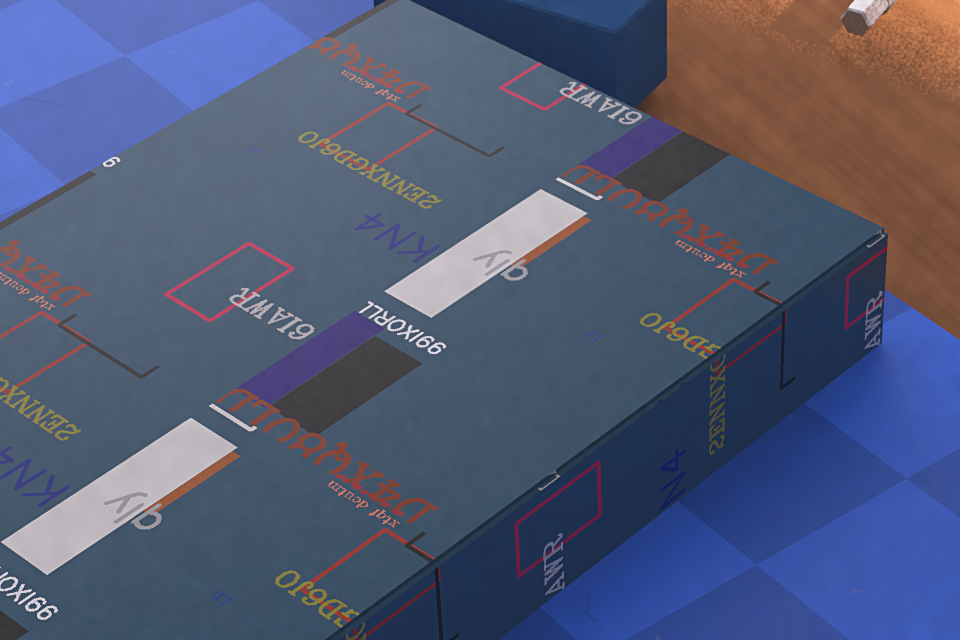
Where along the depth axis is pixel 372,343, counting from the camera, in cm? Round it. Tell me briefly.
Around 51 centimeters.
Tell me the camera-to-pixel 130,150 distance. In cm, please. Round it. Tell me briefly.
Roughly 56 centimeters from the viewpoint.
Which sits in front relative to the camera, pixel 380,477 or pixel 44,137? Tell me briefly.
Pixel 380,477 is closer to the camera.
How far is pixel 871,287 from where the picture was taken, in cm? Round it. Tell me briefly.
I'd say 53 centimeters.
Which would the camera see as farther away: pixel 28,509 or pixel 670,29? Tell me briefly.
Pixel 670,29, by depth.
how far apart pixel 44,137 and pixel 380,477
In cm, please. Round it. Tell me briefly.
Close to 17 centimeters.
